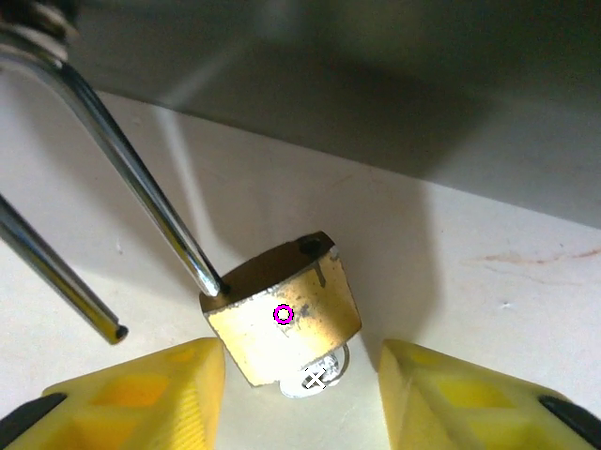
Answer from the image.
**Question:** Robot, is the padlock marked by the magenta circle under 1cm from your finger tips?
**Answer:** no

